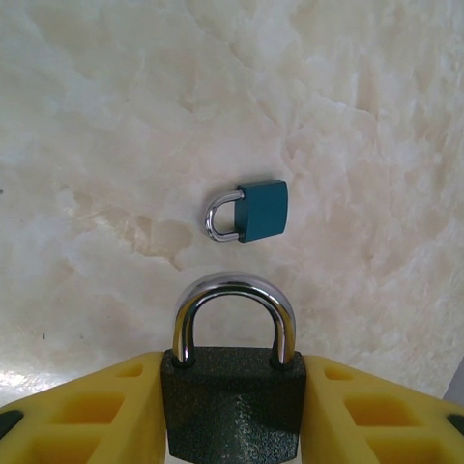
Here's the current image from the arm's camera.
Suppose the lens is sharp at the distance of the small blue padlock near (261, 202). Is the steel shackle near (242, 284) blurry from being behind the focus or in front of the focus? in front of the focus
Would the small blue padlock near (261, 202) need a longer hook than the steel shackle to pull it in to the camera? yes
